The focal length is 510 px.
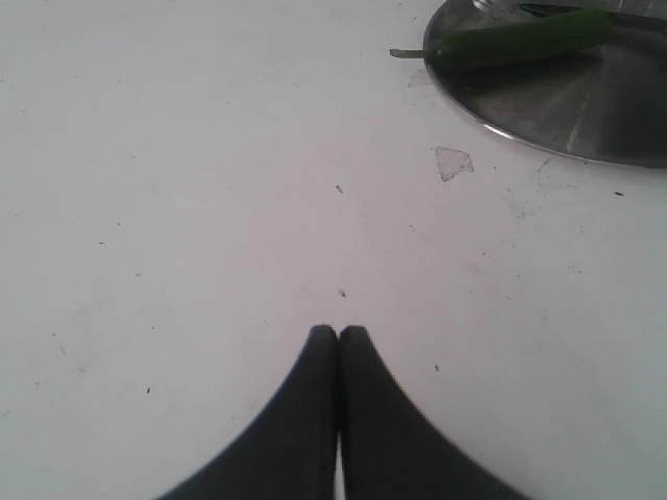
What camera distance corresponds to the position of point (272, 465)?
0.066 m

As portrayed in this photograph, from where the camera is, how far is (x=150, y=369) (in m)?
0.231

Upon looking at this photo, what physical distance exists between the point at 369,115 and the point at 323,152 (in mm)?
48

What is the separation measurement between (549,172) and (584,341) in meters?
0.108

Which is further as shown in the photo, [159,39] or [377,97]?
[159,39]

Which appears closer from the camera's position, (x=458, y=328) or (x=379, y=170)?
(x=458, y=328)

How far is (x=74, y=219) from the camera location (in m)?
0.304

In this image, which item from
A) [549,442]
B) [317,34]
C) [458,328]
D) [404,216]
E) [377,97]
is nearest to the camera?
[549,442]

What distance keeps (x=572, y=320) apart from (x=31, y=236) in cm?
28.8

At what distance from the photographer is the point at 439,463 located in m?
0.067

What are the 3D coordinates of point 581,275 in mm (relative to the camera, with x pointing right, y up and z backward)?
(117, -23, -242)

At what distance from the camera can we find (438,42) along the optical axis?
0.358 m

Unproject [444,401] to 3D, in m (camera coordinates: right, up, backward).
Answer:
(0.045, -0.070, -0.207)

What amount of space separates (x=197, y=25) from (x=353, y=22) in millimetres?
143

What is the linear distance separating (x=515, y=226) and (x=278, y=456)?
22.5 cm

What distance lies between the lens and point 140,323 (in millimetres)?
248

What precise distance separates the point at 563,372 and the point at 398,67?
0.253m

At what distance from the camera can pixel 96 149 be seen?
0.350m

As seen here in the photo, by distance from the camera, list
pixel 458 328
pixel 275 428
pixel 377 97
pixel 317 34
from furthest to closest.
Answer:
pixel 317 34 > pixel 377 97 > pixel 458 328 > pixel 275 428

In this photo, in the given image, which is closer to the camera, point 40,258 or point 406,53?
point 40,258

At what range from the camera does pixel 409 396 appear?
210 mm

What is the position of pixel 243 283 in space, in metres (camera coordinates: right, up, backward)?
(-0.044, -0.029, -0.258)

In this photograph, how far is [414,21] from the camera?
42.9 centimetres
